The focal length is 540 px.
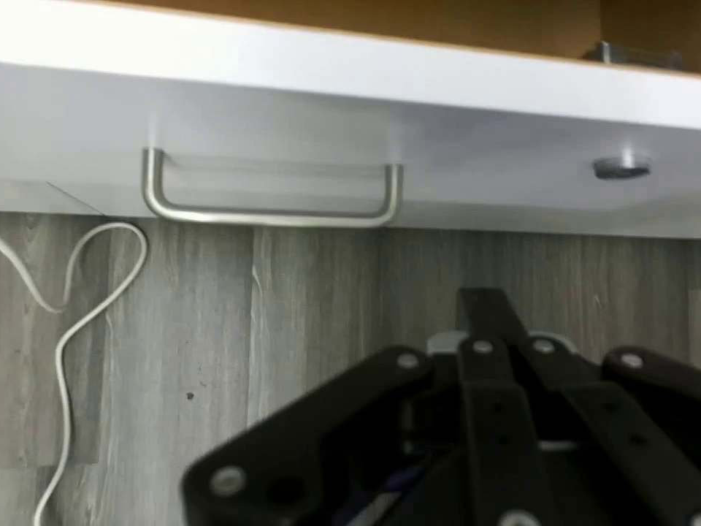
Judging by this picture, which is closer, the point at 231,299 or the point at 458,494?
the point at 458,494

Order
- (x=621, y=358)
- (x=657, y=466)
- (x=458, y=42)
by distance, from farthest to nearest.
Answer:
(x=458, y=42)
(x=621, y=358)
(x=657, y=466)

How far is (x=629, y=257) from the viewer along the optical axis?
39.69 inches

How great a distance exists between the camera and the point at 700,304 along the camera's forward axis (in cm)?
103.1

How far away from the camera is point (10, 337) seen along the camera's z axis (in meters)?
0.818

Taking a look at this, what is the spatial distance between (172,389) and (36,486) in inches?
9.02

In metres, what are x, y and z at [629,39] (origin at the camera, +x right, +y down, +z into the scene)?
(0.155, -0.125, 0.290)

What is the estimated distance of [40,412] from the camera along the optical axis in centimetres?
81.9

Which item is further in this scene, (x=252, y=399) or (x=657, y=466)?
(x=252, y=399)

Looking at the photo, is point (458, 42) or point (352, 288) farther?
point (352, 288)

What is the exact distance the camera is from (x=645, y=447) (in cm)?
8.4

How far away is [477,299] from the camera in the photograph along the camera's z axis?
15.4 cm

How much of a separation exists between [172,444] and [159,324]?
18.8 centimetres

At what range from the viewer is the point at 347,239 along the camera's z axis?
0.927 meters

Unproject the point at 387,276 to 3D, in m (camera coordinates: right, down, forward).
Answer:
(0.065, 0.024, 0.931)

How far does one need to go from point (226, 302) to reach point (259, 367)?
11.8cm

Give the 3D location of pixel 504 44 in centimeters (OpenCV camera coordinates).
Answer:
(8.6, -12.2, 29.4)

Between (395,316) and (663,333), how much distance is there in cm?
53.8

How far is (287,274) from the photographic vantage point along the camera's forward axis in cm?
90.5

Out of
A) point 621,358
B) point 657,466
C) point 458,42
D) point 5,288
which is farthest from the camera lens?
point 5,288

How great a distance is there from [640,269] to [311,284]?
2.087 feet

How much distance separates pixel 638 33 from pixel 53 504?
933 mm

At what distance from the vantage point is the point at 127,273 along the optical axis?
85.6 centimetres
